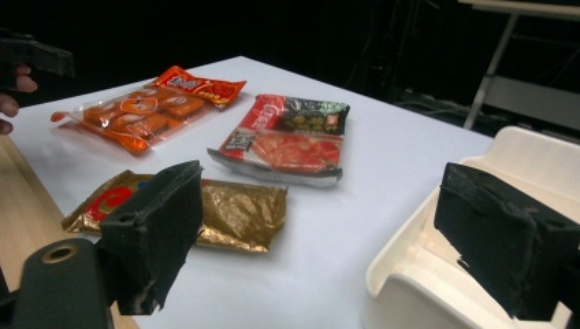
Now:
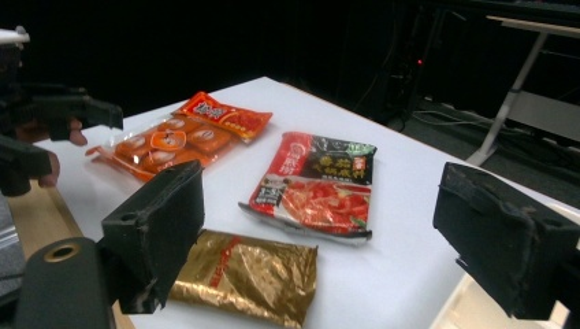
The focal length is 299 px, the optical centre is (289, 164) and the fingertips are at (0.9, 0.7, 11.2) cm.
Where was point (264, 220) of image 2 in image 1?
[234, 164]
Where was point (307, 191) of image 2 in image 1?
[277, 138]
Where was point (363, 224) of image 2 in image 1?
[333, 164]
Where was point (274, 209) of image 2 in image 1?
[243, 153]
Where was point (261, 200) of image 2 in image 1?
[231, 147]
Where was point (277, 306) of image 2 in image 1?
[245, 236]
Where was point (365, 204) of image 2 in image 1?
[336, 150]
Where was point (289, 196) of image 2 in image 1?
[259, 143]
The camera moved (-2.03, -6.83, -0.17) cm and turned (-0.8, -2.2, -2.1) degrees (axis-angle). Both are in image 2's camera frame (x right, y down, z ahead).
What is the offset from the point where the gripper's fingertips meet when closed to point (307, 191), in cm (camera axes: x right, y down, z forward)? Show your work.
In image 1: (277, 138)
Lens distortion: small
Without the rotation = (277, 138) rotated by (0.8, 2.2, 2.1) degrees = (290, 134)
Disparity in y = 134 - 191 = -57 px
Pixels from centre = 134 - 164 = -30 px
Depth = (focal length * move down - pixels from centre * move ahead) / disparity = (299 * (-6.83) - (-30) * (-0.17)) / (-57) = (-2042.17 - 5.1) / (-57) = -2047.27 / (-57) = 35.9 cm
Right of the camera = (x - centre x) * depth / focal length = (307 - 289) * 35.9 / 299 = 2.2 cm
Down from the camera = (y - centre y) * depth / focal length = (191 - 164) * 35.9 / 299 = 3.2 cm
From the fingertips = (right, down, depth) - fingertips = (2.2, 3.2, 35.9) - (0.9, 0.7, 11.2) = (1.3, 2.5, 24.7) cm
If I closed now, would that point be between the fingertips? no
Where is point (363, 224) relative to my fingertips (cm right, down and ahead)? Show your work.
In image 1: (333, 164)
Lens distortion: small
Without the rotation = (333, 164) rotated by (0.8, 2.2, 2.1) degrees = (345, 162)
Disparity in y = 162 - 224 = -62 px
Pixels from centre = 162 - 164 = -2 px
Depth = (focal length * move down - pixels from centre * move ahead) / disparity = (299 * (-6.83) - (-2) * (-0.17)) / (-62) = (-2042.17 - 0.34) / (-62) = -2042.51 / (-62) = 32.9 cm
Right of the camera = (x - centre x) * depth / focal length = (363 - 289) * 32.9 / 299 = 8.1 cm
Down from the camera = (y - centre y) * depth / focal length = (224 - 164) * 32.9 / 299 = 6.6 cm
From the fingertips = (right, down, depth) - fingertips = (8.1, 6.6, 32.9) - (0.9, 0.7, 11.2) = (7.2, 5.9, 21.7) cm
If I closed now, would that point be between the fingertips? no
